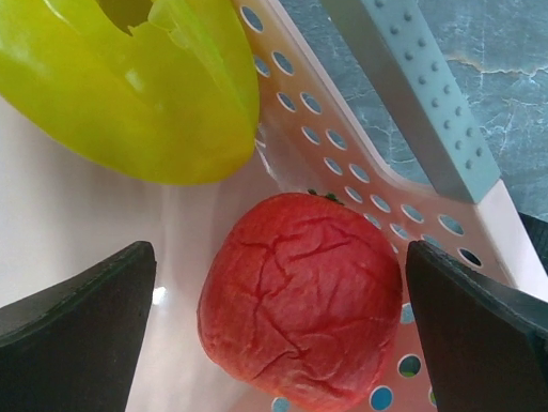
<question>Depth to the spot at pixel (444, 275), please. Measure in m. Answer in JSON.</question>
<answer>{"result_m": 0.115}</answer>
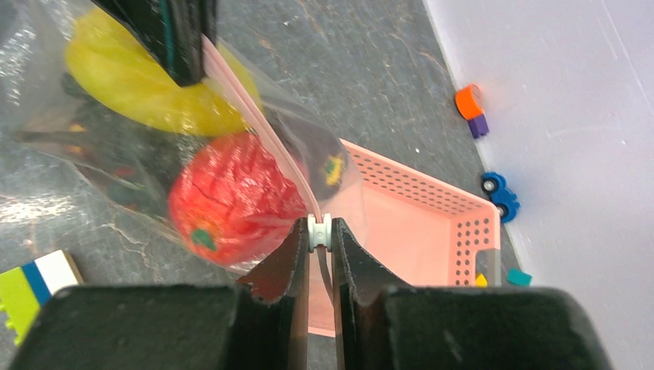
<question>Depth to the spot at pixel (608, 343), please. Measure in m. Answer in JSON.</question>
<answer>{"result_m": 0.524}</answer>
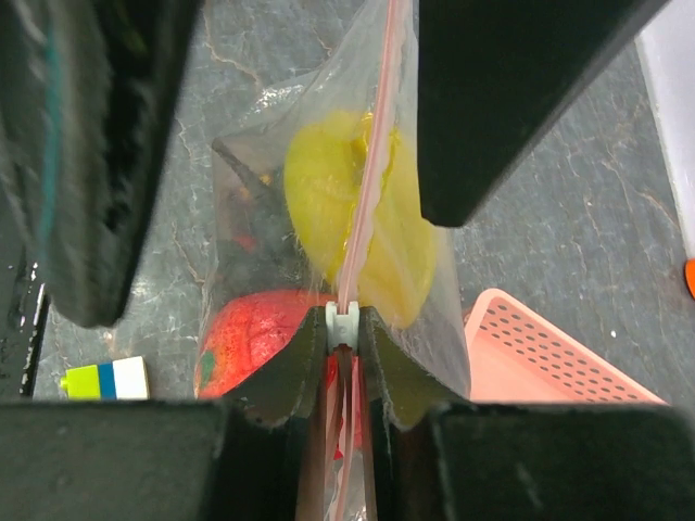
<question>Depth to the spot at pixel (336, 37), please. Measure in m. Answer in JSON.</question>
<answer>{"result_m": 0.514}</answer>
